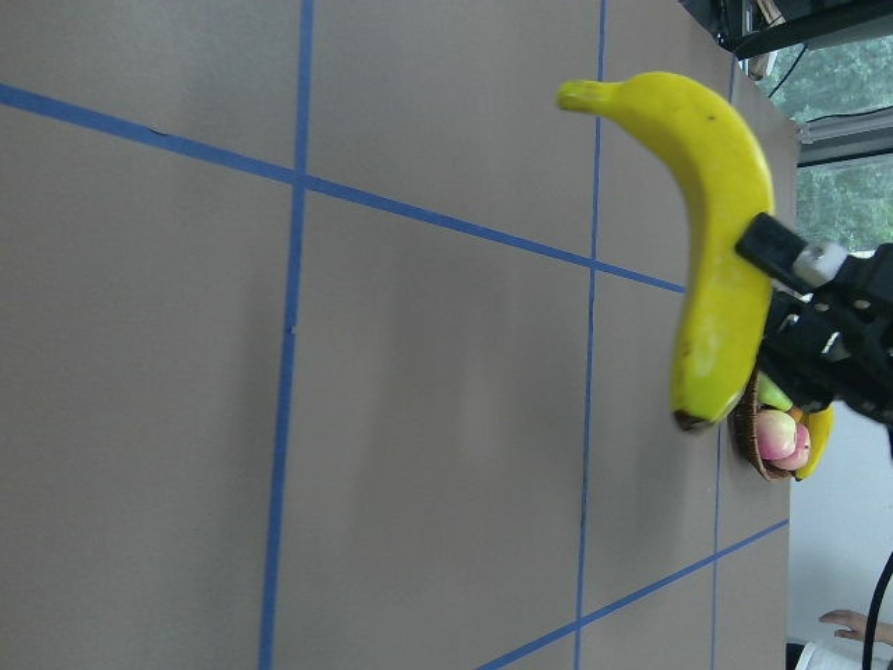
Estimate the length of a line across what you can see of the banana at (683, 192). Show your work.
Actual size ~ 17.6 cm
Edge pixels: (640, 75), (750, 371)
Apparent size = sqrt((750 - 640)**2 + (371 - 75)**2) = 316 px
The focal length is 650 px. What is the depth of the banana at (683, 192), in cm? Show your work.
Distance = focal length * actual size / apparent size = 650 * 17.6 / 316 = 36.2 cm
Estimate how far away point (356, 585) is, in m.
0.480
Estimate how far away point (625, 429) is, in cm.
78.6
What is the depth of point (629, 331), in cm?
79.1
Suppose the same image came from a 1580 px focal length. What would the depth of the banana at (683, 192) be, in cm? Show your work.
Distance = focal length * actual size / apparent size = 1580 * 17.6 / 316 = 88.0 cm
